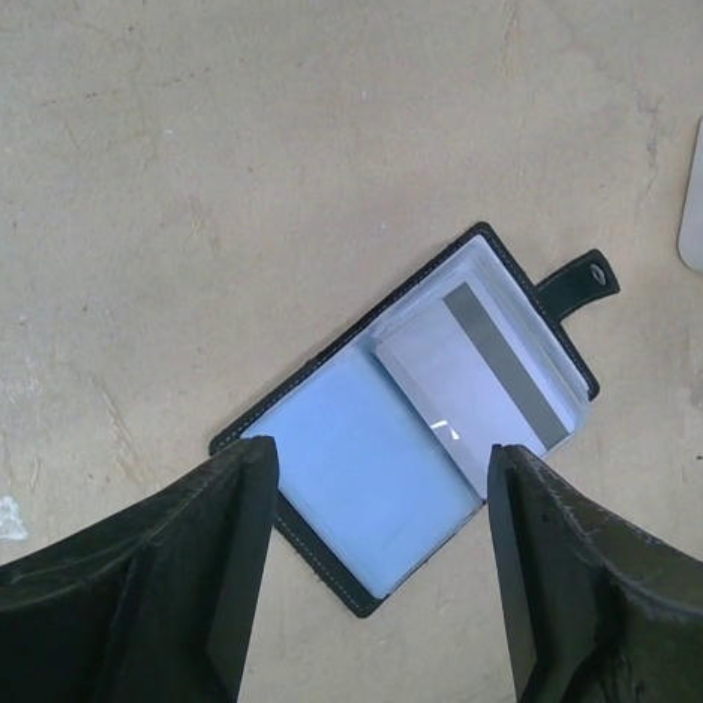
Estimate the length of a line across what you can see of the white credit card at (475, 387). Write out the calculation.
True span ~ 5.6 cm
Opposite edges: (427, 423), (529, 348)
Apparent span = sqrt((529 - 427)**2 + (423 - 348)**2) = 127 px
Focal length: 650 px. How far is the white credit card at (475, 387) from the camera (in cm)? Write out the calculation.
Distance from the camera = focal length * true span / apparent span = 650 * 5.6 / 127 = 28.7 cm
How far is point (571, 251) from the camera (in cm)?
31.9
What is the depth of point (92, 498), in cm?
25.4
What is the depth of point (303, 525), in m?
0.275
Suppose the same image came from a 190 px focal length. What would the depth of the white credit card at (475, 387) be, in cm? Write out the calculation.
Distance from the camera = focal length * true span / apparent span = 190 * 5.6 / 127 = 8.4 cm
